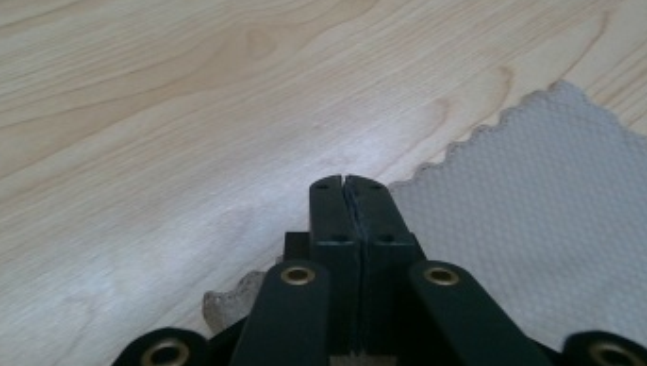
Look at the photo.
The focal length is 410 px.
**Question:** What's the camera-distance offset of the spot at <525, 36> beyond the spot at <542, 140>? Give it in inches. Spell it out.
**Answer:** one inch

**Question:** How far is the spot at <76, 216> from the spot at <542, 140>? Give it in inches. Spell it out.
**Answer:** six inches

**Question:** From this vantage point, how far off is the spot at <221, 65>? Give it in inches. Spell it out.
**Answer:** six inches

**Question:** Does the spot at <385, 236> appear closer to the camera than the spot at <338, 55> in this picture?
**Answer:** yes

